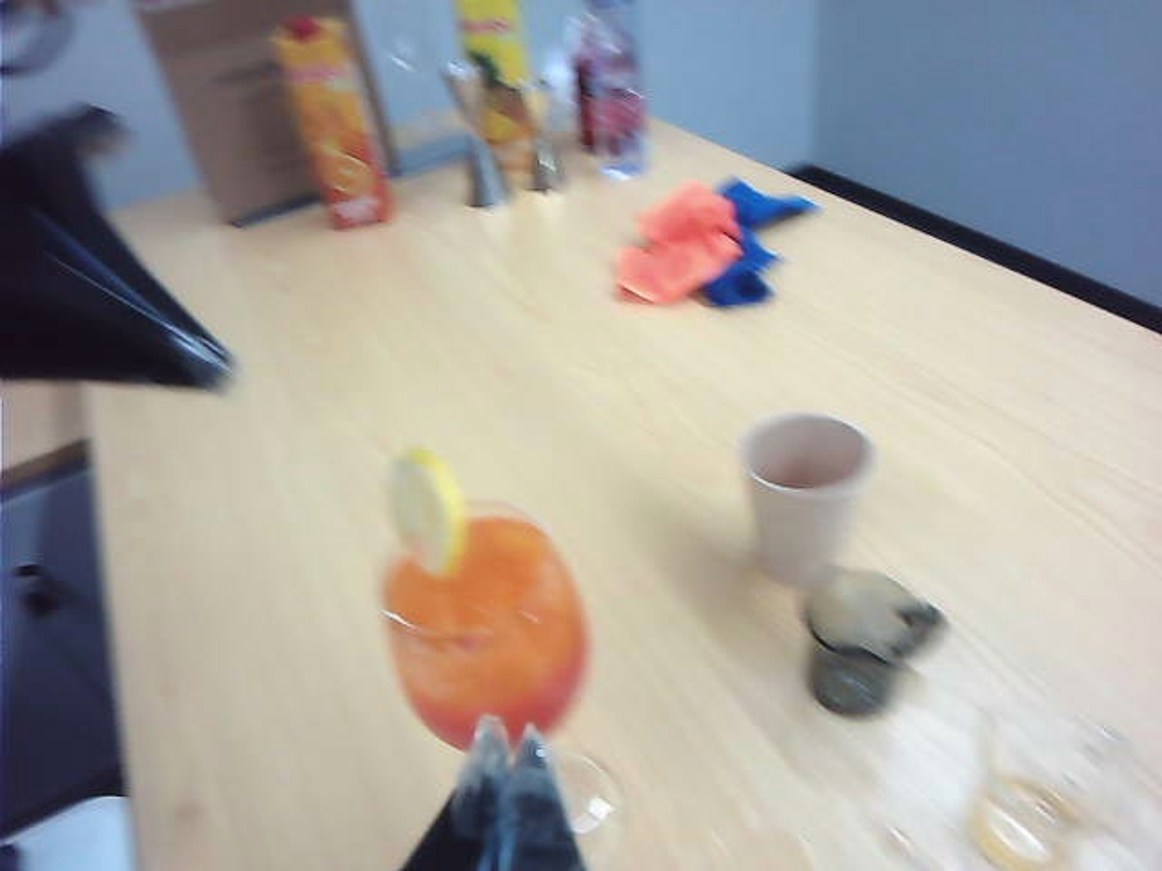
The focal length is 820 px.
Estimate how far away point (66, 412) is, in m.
0.88
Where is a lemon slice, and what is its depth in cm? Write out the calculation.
Pixel: (429, 508)
Edge pixels: (421, 449), (438, 573)
Span in the image = sqrt((438 - 421)**2 + (573 - 449)**2) = 125 px
Actual span ~ 4.7 cm
Depth = focal length * actual span / span in the image = 820 * 4.7 / 125 = 30.8 cm
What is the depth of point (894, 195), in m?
2.44
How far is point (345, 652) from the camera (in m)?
0.53
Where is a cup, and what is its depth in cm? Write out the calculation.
Pixel: (808, 461)
Edge pixels: (766, 567), (820, 413)
Span in the image = sqrt((820 - 766)**2 + (567 - 413)**2) = 163 px
Actual span ~ 10.3 cm
Depth = focal length * actual span / span in the image = 820 * 10.3 / 163 = 51.8 cm
